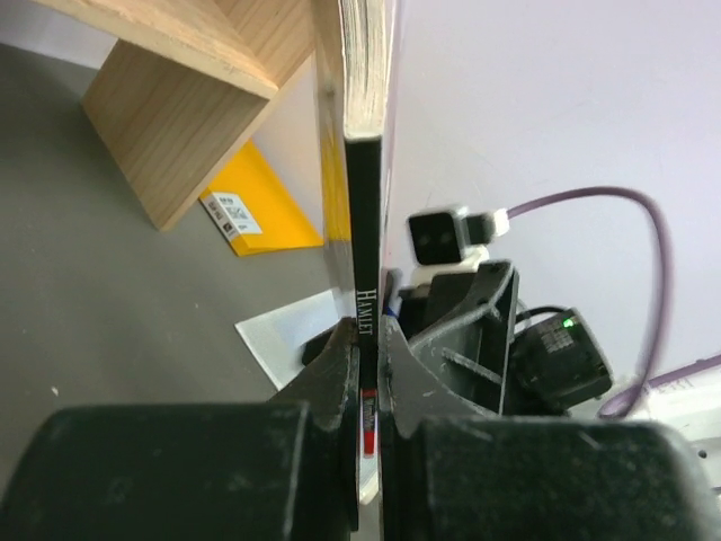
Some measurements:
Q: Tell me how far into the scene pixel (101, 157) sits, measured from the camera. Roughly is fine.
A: 50 cm
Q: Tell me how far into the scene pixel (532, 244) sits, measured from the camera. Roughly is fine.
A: 72 cm
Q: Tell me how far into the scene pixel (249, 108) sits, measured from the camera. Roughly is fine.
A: 43 cm
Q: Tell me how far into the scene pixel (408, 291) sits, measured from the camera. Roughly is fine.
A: 33 cm
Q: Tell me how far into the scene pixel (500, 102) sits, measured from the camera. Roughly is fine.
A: 69 cm
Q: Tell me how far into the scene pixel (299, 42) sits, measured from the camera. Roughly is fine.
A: 40 cm
